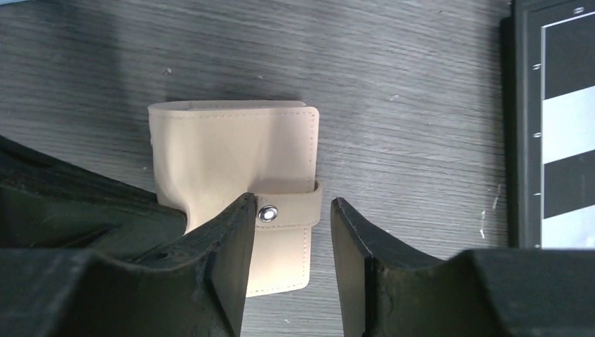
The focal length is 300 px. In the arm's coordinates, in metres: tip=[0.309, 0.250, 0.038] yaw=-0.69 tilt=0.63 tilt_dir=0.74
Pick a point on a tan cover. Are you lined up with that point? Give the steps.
Tan cover: at (234, 147)
Spot straight below the gripper: (292, 202)
Offset right in the picture ≈ -0.026 m
Offset up in the picture ≈ 0.029 m
Picture right, in the arm's axes = (cos(yaw), sin(yaw)) = (cos(-0.69), sin(-0.69)) = (0.771, -0.637)
Picture up, in the arm's axes = (-sin(yaw), cos(yaw)) = (0.637, 0.771)
Move = offset right × picture right + offset up × picture up = -0.026 × (0.771, -0.637) + 0.029 × (0.637, 0.771) = (-0.002, 0.039) m
Goal = tip + move = (0.309, 0.250) + (-0.002, 0.039) = (0.307, 0.289) m
Distance to move = √((-0.002)² + 0.039²) = 0.039 m
Lined up (within 0.02 m)? 0.039 ≥ 0.02, so no
